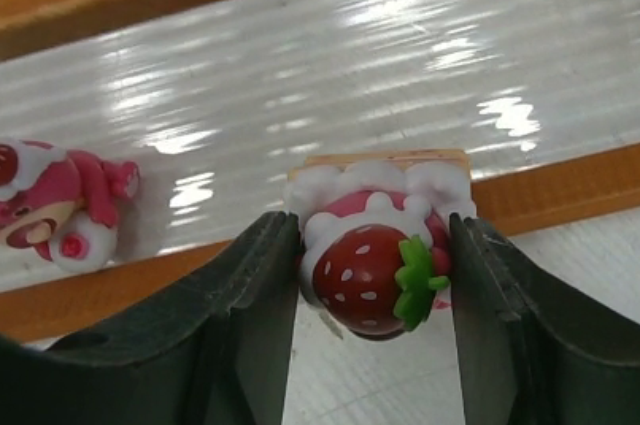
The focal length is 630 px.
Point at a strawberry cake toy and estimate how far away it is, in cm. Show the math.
Position in the image: (40, 195)
Edges: (19, 247), (57, 148)
Span in the image = √((57 - 19)² + (247 - 148)²) = 106 px
Real span ≈ 3.3 cm
Depth = focal length × real span / span in the image = 630 × 3.3 / 106 = 19.6 cm
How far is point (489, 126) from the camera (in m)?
0.226
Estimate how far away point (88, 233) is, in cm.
21.4
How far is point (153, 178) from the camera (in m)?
0.240
